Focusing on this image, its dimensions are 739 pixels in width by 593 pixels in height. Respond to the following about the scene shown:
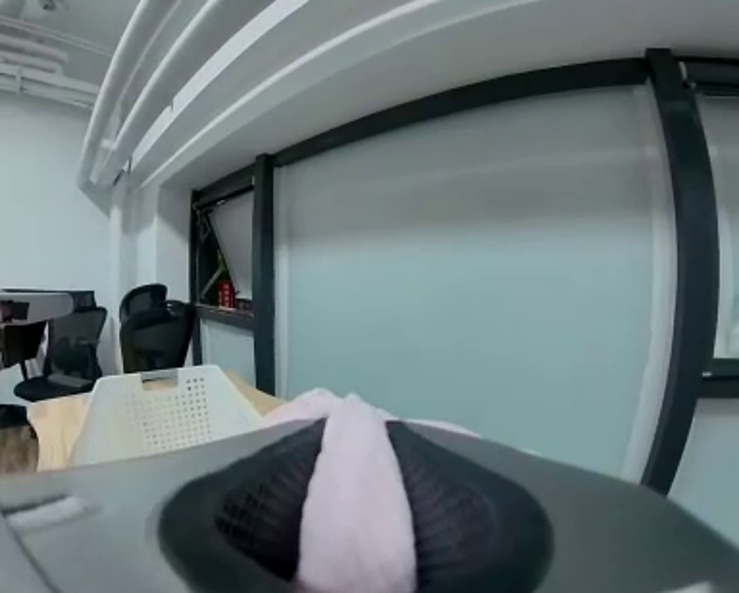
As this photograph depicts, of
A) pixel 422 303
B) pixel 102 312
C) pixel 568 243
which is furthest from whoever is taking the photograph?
pixel 102 312

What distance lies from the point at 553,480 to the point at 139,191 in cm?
318.4

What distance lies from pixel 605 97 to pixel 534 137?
0.272 meters

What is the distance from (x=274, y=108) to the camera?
0.954m

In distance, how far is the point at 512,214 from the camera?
33.74 inches

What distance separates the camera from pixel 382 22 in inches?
26.25

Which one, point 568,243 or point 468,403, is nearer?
point 568,243

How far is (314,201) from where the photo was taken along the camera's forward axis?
4.413ft

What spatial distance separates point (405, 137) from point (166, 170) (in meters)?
1.719

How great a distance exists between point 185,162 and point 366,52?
1.337m

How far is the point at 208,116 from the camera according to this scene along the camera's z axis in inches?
50.10

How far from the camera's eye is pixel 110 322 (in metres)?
2.134

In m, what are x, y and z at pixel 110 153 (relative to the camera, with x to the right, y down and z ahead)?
(-1.882, -1.021, 1.517)

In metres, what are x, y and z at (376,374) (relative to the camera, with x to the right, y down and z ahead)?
(0.029, 0.331, 1.209)

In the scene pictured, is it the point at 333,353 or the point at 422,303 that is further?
the point at 333,353

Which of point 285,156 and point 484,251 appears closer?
point 484,251

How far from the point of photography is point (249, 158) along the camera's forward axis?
1.456 metres

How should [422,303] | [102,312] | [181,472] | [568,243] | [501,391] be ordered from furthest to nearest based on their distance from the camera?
[102,312], [422,303], [501,391], [568,243], [181,472]

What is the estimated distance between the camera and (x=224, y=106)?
3.931 feet

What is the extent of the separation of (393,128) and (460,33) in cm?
49.1

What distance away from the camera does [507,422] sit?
90.9 cm

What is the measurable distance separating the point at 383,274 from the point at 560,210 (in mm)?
671

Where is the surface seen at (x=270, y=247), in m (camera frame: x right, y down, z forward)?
(-0.533, -0.262, 1.490)
